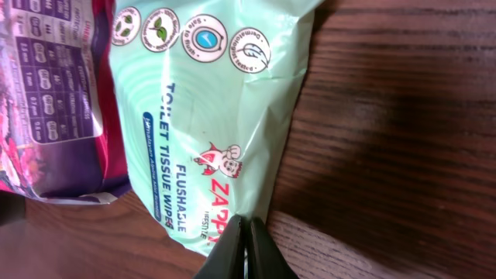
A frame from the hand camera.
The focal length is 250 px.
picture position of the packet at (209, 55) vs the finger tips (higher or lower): Higher
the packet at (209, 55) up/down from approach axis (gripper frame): Up 2.4 inches
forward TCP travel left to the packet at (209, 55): 0.7 inches
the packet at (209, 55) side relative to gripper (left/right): Left
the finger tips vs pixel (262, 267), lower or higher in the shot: Higher
